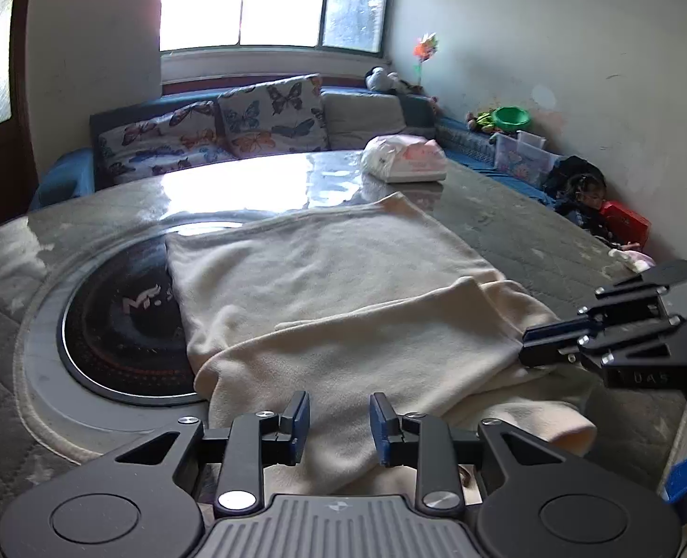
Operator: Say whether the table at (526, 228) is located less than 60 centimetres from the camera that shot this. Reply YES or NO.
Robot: YES
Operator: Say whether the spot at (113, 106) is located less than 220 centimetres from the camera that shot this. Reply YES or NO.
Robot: YES
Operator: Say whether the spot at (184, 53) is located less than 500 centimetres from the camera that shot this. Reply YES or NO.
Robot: YES
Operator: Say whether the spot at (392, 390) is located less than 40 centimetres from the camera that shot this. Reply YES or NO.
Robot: YES
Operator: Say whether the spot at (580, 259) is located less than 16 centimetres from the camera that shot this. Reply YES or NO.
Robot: NO
